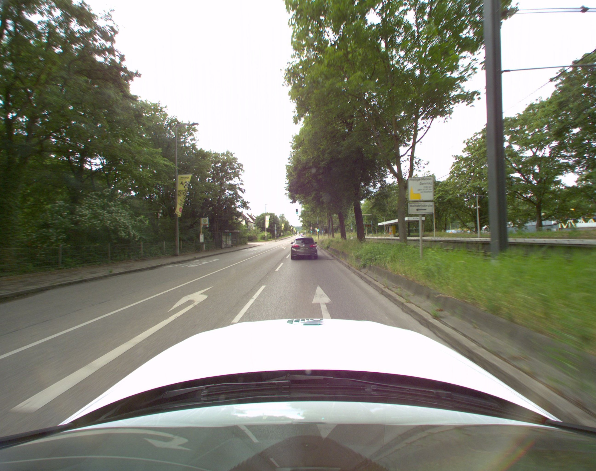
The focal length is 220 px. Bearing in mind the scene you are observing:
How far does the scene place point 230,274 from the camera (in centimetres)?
917

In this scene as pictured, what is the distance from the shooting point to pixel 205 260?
16.3 metres

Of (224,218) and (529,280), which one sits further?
(224,218)

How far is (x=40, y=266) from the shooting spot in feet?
32.9

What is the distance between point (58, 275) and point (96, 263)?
2.91 m

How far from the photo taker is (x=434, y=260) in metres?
4.73

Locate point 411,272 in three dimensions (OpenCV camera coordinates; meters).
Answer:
(2.67, 0.92, 5.43)

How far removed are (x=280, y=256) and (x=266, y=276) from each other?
29.3ft

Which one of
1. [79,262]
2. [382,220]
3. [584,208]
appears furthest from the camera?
[382,220]

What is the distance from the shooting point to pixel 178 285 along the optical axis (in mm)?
7341

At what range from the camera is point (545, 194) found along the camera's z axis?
2007 centimetres

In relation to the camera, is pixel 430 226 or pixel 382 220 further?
pixel 382 220

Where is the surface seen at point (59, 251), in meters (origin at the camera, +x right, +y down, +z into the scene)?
(-11.03, 0.78, 10.14)

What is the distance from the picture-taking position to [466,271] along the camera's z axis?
4.00 meters

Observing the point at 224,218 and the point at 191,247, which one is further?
the point at 224,218

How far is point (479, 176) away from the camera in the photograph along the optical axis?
26.1 metres

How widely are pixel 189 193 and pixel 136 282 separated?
1706 centimetres

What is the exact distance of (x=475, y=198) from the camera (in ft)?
85.3

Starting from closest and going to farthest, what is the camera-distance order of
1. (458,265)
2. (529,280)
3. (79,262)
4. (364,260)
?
1. (529,280)
2. (458,265)
3. (364,260)
4. (79,262)

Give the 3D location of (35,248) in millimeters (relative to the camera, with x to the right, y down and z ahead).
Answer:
(-12275, 631, 10285)

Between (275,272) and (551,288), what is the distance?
26.0 ft

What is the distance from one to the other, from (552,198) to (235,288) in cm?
3126

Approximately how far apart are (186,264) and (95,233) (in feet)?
16.4
